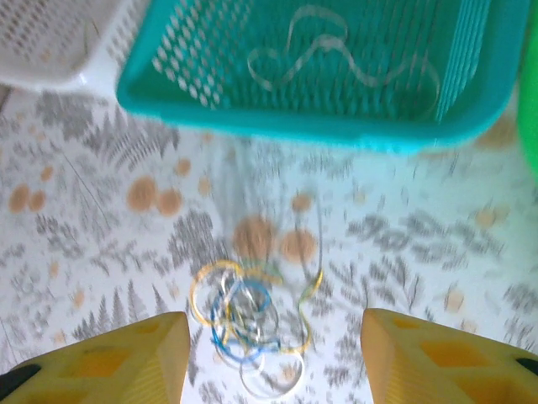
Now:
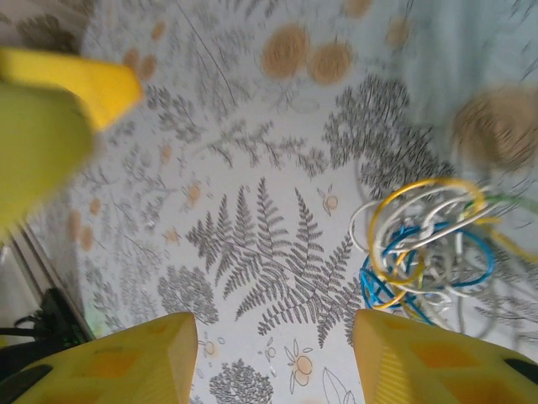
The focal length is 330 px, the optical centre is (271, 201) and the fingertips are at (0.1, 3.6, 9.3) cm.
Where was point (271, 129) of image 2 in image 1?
[135, 245]
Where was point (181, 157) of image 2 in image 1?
[68, 271]
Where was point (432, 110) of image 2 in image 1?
[223, 229]
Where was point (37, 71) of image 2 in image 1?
out of view
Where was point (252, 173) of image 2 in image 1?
[123, 277]
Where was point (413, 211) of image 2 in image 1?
[219, 288]
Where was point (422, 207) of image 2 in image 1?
[223, 285]
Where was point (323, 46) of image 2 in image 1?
[165, 192]
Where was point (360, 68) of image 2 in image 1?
[186, 206]
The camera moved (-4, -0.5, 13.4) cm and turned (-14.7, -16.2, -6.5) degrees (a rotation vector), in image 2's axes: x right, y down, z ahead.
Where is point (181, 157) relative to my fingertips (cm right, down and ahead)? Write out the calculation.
In image 1: (68, 271)
Lens distortion: small
Without the rotation = (68, 271) rotated by (14.7, 16.2, 6.5) degrees = (181, 166)
Shift in y = 166 - 157 = 9 px, too small to triangulate
Depth: about 28.9 cm
Right of the camera = (x - centre x) * depth / focal length = (181 - 271) * 28.9 / 330 = -7.9 cm
Down from the camera = (y - centre y) * depth / focal length = (157 - 201) * 28.9 / 330 = -3.9 cm
Offset = (right, down, depth) - fingertips = (-7.9, -3.9, 28.9) - (0.1, 3.6, 9.3) = (-8.0, -7.5, 19.6) cm
Is that point where the fingertips would close? no
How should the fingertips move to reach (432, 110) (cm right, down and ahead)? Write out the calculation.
In image 1: (223, 229)
Lens distortion: small
Without the rotation = (223, 229) rotated by (14.7, 16.2, 6.5) degrees = (319, 143)
Shift in x = 319 - 432 = -113 px
Pixels from centre = 319 - 271 = 48 px
Depth = (focal length * move right - pixels from centre * move ahead) / shift = (330 * (-4) - 48 * 13.4) / (-113) = (-1320 - 643.2) / (-113) = -1963.2 / (-113) = 17.4 cm
Right of the camera: about 8.6 cm
Down from the camera: about -4.8 cm
Offset = (right, down, depth) - fingertips = (8.6, -4.8, 17.4) - (0.1, 3.6, 9.3) = (8.5, -8.4, 8.1) cm
Is that point where the fingertips would close? no
